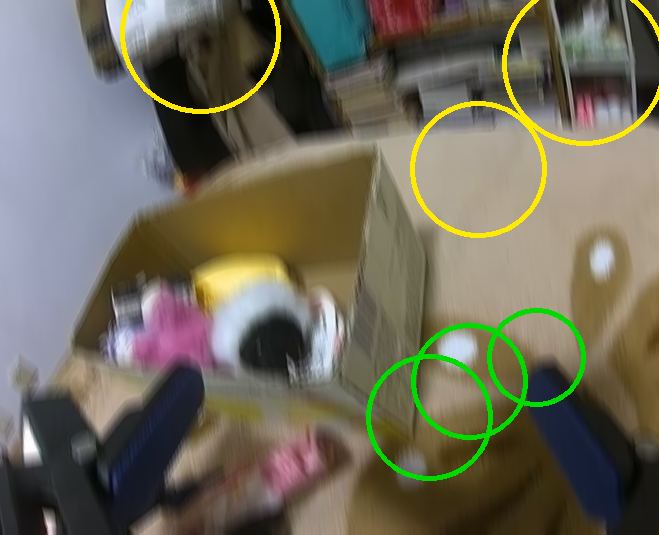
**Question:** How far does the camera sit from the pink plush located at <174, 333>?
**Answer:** 21.3 centimeters.

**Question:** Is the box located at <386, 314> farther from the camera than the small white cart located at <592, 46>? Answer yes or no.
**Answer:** No.

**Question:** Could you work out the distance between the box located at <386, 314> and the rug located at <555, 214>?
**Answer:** 17.9 centimeters.

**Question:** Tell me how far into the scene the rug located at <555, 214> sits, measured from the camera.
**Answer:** 26.7 centimeters.

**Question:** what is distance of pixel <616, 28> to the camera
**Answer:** 58.1 centimeters.

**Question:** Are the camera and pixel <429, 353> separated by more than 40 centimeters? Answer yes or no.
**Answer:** No.

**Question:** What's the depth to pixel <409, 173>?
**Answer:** 39.6 centimeters.

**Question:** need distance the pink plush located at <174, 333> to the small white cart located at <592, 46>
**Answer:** 96.5 centimeters.

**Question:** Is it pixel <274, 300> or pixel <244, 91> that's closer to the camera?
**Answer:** Pixel <274, 300>.

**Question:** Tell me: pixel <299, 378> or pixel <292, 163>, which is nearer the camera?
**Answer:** Pixel <299, 378>.

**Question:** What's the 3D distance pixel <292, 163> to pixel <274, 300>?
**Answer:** 38.0 centimeters.

